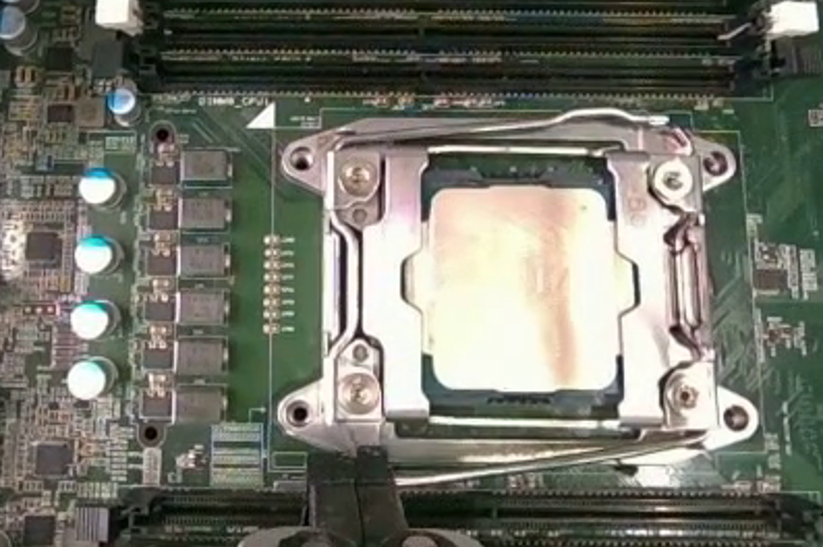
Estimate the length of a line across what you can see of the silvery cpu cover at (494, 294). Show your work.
True size ≈ 8.4 cm
Edges: (321, 306), (708, 280)
Size in the image = √((708 - 321)² + (306 - 280)²) = 388 px
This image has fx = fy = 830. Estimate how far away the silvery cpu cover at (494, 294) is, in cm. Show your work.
Depth = focal length × true size / size in the image = 830 × 8.4 / 388 = 18.0 cm
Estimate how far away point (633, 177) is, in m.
0.180
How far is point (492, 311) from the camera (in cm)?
17.3
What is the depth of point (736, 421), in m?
0.176
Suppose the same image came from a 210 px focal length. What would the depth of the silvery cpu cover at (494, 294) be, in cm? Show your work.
Depth = focal length × true size / size in the image = 210 × 8.4 / 388 = 4.5 cm
